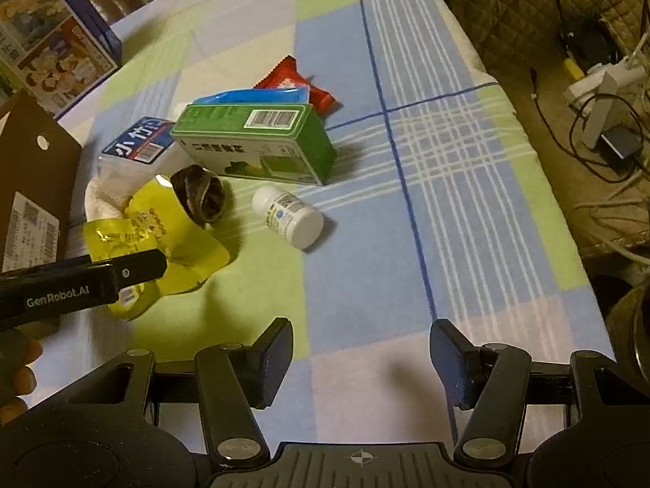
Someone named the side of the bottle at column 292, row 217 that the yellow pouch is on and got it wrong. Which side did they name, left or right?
Right
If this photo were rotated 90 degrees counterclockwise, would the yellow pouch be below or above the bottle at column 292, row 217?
Below
